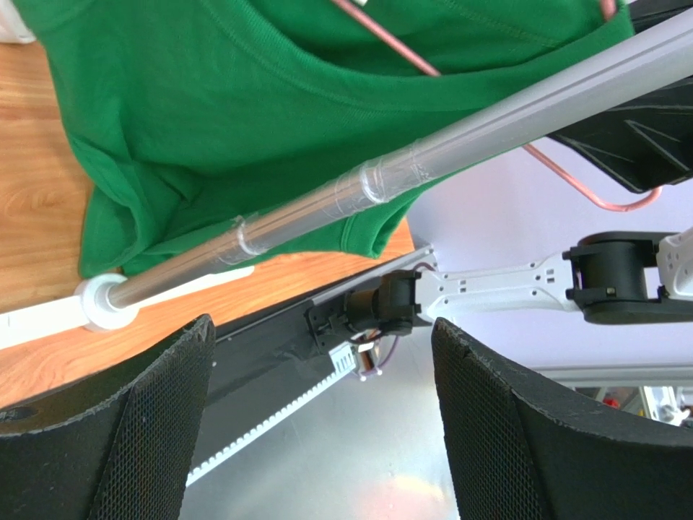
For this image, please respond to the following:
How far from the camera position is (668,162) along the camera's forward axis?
22.7cm

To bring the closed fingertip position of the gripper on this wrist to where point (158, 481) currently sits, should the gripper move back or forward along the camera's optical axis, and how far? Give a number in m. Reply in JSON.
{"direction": "back", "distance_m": 0.052}

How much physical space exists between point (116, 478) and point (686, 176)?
10.28 inches

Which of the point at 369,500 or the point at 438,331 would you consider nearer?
the point at 438,331

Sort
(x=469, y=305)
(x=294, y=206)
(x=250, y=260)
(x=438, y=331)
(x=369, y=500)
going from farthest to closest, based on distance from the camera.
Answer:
(x=369, y=500) → (x=469, y=305) → (x=250, y=260) → (x=294, y=206) → (x=438, y=331)

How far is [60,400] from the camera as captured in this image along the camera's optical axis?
0.256 ft

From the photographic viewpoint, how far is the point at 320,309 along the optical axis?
0.705 m

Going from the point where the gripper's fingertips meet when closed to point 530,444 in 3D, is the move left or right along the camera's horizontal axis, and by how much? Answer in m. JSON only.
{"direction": "right", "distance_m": 0.038}

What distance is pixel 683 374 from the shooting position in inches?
31.27

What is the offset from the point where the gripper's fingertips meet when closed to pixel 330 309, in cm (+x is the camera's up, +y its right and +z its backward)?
(-5.5, -1.8, -56.8)

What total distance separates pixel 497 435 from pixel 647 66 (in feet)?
0.461

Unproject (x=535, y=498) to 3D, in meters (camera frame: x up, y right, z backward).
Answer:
(-0.038, 0.030, -0.076)

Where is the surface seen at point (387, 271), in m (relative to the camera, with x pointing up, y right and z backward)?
(-0.021, 0.074, -0.869)

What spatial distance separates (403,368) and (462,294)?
297 millimetres

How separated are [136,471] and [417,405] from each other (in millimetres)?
834

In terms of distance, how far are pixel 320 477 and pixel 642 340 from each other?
1.962 ft

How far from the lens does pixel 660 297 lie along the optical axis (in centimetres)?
48.5

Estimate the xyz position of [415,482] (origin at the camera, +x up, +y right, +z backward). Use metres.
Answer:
(-0.392, 0.121, -0.826)

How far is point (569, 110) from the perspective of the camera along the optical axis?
178 millimetres

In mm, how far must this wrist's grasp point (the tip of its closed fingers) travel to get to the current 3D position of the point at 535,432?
82

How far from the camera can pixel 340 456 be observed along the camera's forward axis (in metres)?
0.693

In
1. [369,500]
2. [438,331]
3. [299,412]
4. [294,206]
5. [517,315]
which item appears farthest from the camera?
[517,315]

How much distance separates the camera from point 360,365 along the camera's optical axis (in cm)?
74.8

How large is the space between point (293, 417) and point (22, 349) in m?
0.345

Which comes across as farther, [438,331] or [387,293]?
[387,293]

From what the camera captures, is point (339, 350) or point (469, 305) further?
point (339, 350)

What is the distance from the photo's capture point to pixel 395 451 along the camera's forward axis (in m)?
0.797
